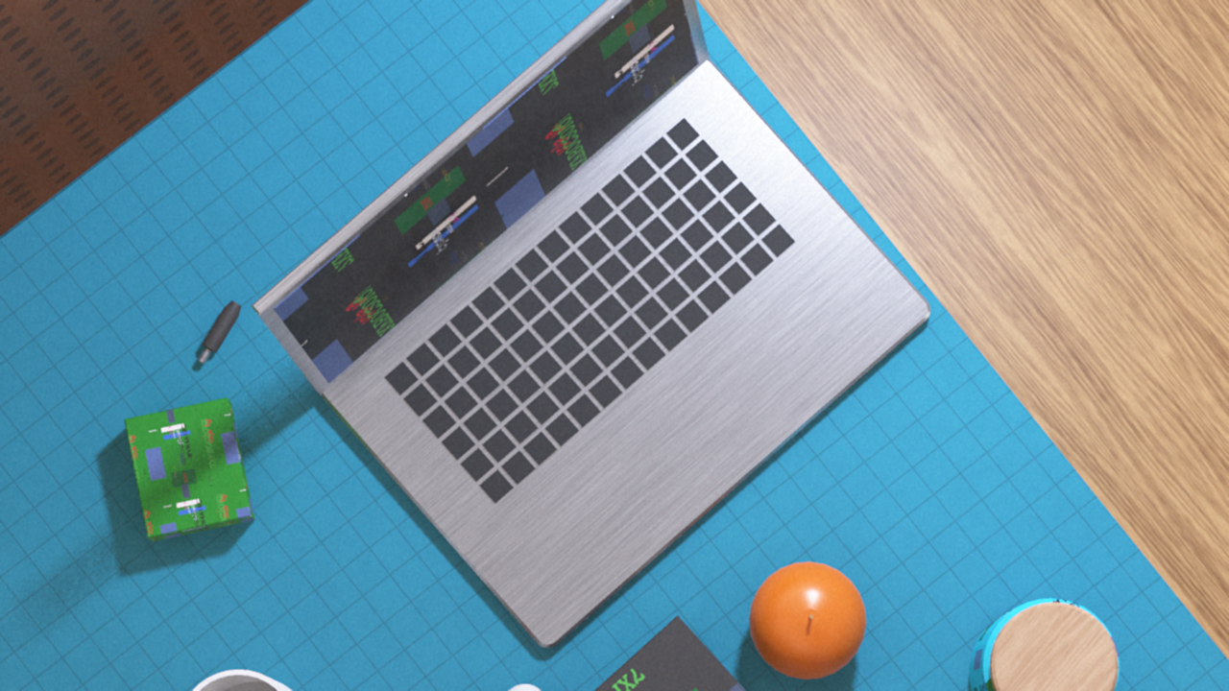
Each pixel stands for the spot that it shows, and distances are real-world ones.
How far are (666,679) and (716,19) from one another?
104.7 cm

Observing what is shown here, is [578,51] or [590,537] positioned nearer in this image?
[578,51]

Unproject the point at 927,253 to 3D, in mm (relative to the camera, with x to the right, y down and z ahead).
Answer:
(272, -80, 3301)

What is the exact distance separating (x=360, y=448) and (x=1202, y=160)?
107.8 centimetres

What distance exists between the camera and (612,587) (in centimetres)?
248.3

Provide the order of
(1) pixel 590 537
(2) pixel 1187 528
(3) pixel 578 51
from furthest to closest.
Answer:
(2) pixel 1187 528, (1) pixel 590 537, (3) pixel 578 51

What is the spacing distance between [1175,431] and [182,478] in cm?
111.3

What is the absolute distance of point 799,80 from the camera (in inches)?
130.71

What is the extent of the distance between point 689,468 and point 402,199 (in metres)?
0.303

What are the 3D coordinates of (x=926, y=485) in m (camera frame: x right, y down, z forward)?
(0.205, 0.092, 2.505)

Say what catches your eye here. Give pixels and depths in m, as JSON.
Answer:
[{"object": "laptop", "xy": [591, 313], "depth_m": 2.507}, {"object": "plug", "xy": [220, 330], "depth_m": 2.505}]

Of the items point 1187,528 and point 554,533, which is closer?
point 554,533

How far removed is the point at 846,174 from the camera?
10.858 feet

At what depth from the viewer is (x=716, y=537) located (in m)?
2.500

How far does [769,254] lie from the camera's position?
8.241 feet

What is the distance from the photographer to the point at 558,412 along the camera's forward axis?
2498mm

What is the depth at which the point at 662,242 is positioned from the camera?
2.512 m

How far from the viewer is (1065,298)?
3296mm
